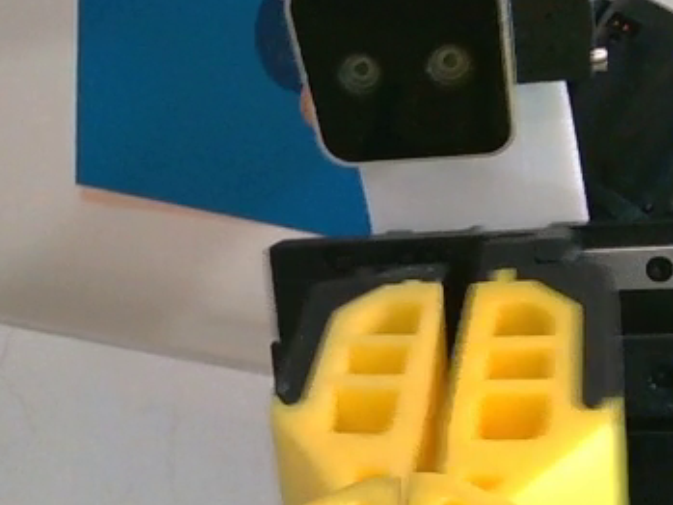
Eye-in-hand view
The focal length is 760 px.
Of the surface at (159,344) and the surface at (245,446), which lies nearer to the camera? The surface at (245,446).
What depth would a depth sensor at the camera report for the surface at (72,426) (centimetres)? Approx. 64.3 centimeters.
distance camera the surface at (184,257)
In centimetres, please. Approx. 75.9 centimeters.
